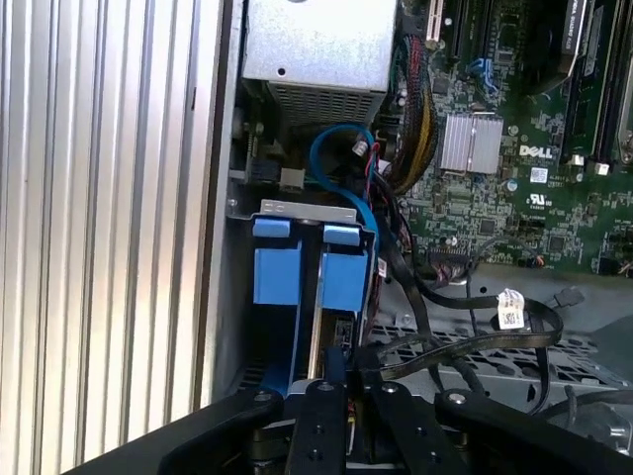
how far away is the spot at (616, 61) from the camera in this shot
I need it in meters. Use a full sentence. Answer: The distance from the camera to the spot at (616, 61) is 0.280 meters.
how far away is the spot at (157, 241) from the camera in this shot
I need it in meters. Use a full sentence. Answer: The distance from the camera to the spot at (157, 241) is 0.341 meters.
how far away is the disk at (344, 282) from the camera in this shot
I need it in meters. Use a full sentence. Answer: The distance from the camera to the disk at (344, 282) is 0.182 meters.
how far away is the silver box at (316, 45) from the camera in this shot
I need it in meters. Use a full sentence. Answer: The distance from the camera to the silver box at (316, 45) is 0.164 meters.
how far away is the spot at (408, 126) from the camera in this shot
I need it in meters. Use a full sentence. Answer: The distance from the camera to the spot at (408, 126) is 0.233 meters.
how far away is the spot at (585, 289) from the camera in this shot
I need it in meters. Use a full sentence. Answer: The distance from the camera to the spot at (585, 289) is 0.323 meters.
